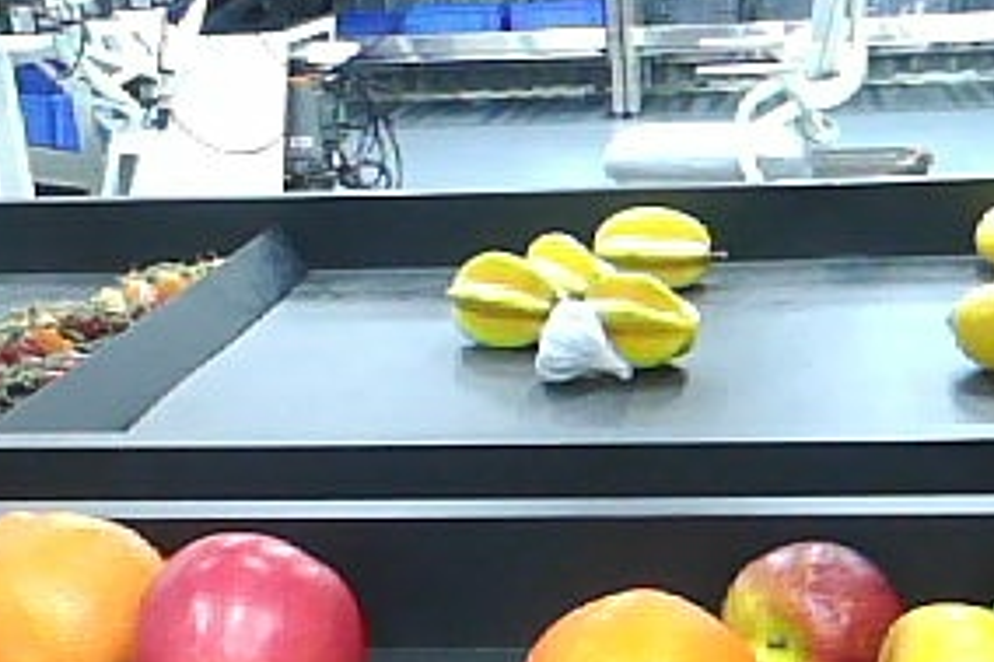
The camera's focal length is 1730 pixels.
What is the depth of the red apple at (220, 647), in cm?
70.9
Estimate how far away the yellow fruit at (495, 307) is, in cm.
133.1
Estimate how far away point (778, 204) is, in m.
1.540
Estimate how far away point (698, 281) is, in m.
1.497
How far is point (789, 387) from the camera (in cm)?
121.5
